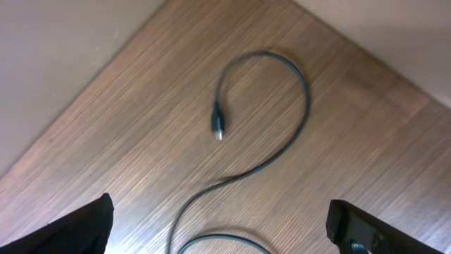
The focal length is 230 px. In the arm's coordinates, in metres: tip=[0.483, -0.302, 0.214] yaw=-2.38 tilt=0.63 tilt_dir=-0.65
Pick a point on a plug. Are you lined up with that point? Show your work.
Plug: pixel (216, 115)
Spot straight below the gripper: (242, 183)
Offset right in the picture ≈ -0.037 m
Offset up in the picture ≈ 0.093 m
Picture right, in the arm's axes = (cos(yaw), sin(yaw)) = (cos(-2.38), sin(-2.38)) = (-0.724, -0.690)
Picture up, in the arm's axes = (-sin(yaw), cos(yaw)) = (0.690, -0.724)
Move = offset right × picture right + offset up × picture up = -0.037 × (-0.724, -0.690) + 0.093 × (0.690, -0.724) = (0.091, -0.042) m
Target = tip + move = (0.483, -0.302) + (0.091, -0.042) = (0.574, -0.344) m
Length of the move = √(0.091² + (-0.042)²) = 0.100 m
Lined up (within 0.02 m)? 0.100 ≥ 0.02, so no
